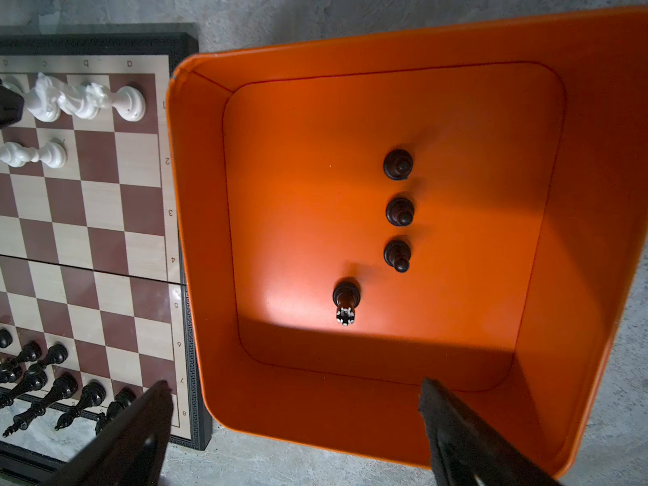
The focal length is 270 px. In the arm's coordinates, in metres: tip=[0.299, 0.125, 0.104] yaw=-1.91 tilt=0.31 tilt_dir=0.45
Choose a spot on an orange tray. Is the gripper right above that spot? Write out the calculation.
Orange tray: pixel (589, 211)
Going straight down, the gripper lands at: (322, 284)
Gap right in the image ≈ 0.115 m
Gap up in the image ≈ 0.055 m
Image right, in the arm's axes = (cos(yaw), sin(yaw)) = (cos(-1.91), sin(-1.91)) = (-0.333, -0.943)
Image up, in the arm's axes = (-sin(yaw), cos(yaw)) = (0.943, -0.333)
Move = gap right * image right + gap up * image up = 0.115 * (-0.333, -0.943) + 0.055 * (0.943, -0.333) = (0.014, -0.127) m
Goal = tip + move = (0.299, 0.125) + (0.014, -0.127) = (0.313, -0.002) m
Distance to move = sqrt(0.014^2 + (-0.127)^2) = 0.128 m
Lined up (within 0.02 m)? 0.128 >= 0.02, so no
